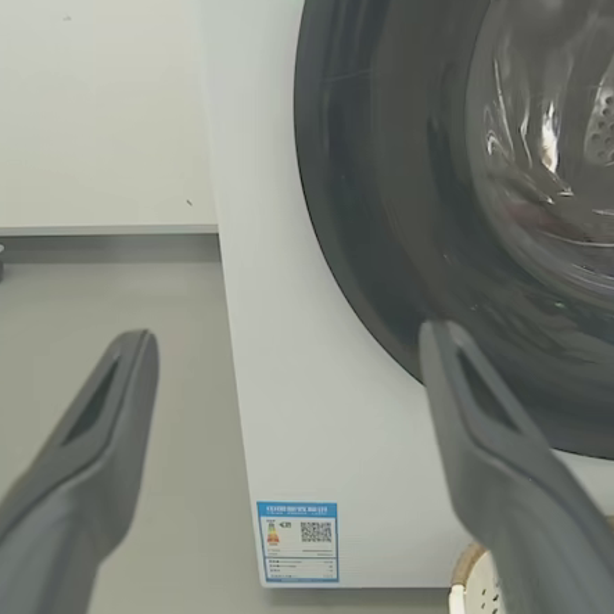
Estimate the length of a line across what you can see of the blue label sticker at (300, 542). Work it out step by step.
Actual size ~ 6.2 cm
Edges: (261, 542), (337, 542)
Apparent size = 337 - 261 = 76 px
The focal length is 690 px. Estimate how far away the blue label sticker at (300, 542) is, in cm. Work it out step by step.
Distance = focal length * actual size / apparent size = 690 * 6.2 / 76 = 56.3 cm
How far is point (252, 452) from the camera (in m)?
0.513
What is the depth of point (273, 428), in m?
0.500
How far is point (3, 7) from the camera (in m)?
0.882
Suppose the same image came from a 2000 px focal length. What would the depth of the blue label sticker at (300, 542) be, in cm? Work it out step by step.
Distance = focal length * actual size / apparent size = 2000 * 6.2 / 76 = 163.2 cm
